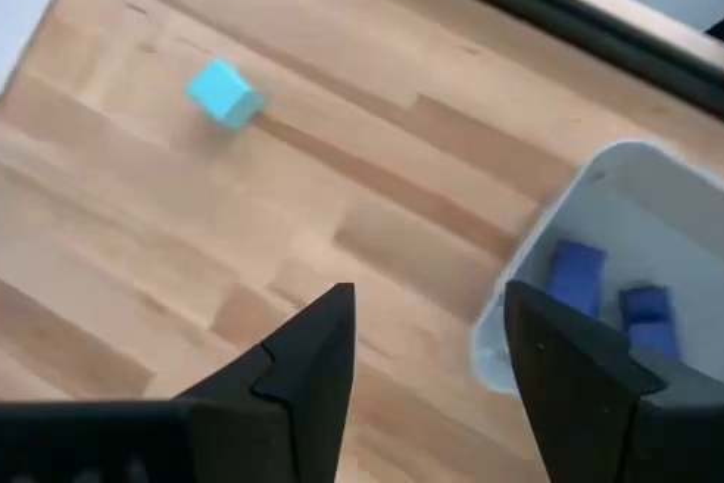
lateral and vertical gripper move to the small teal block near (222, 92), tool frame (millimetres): 115 to the left, 27 up
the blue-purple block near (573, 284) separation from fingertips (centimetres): 19.0
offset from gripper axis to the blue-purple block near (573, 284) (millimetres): 94 to the right, 76 down
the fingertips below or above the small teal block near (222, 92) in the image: below
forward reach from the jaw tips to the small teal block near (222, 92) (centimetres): 20.6
